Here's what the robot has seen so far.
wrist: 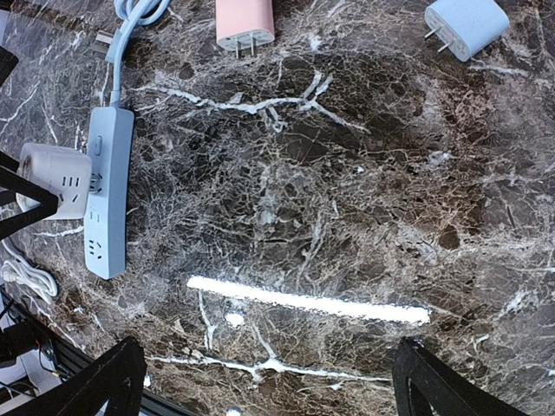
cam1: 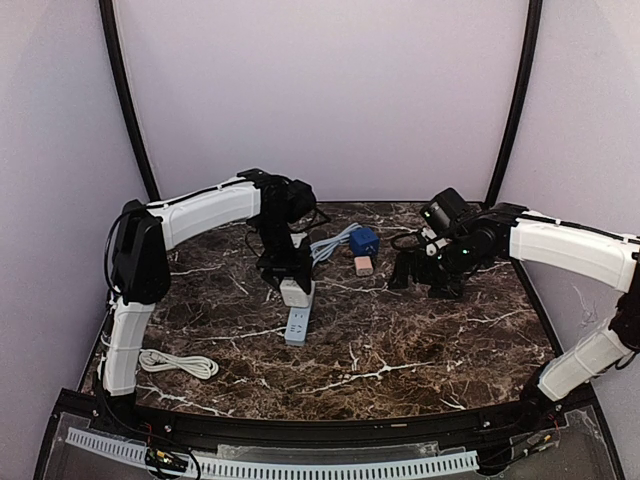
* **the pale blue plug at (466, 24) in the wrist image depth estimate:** 13.1 cm
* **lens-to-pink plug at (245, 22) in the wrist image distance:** 18.4 cm
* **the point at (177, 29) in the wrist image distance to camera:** 23.5 cm
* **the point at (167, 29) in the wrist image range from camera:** 23.9 cm
